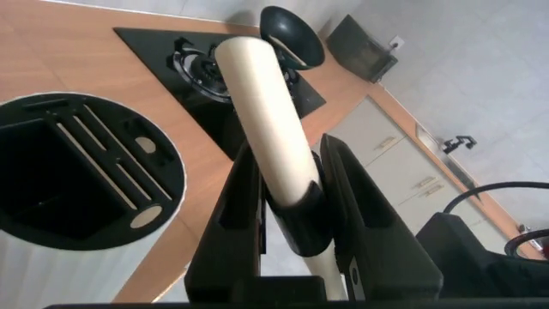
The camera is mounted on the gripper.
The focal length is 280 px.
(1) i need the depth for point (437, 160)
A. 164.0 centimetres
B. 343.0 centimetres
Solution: A
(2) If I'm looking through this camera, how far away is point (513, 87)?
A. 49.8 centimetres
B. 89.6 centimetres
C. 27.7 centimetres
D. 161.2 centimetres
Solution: D
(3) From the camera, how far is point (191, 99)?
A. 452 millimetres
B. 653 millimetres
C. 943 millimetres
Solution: B
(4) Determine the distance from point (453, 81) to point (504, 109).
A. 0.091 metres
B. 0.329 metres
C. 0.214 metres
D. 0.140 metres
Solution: B
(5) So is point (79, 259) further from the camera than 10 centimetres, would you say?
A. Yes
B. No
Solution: A
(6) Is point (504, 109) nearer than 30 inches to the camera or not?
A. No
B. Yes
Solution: A
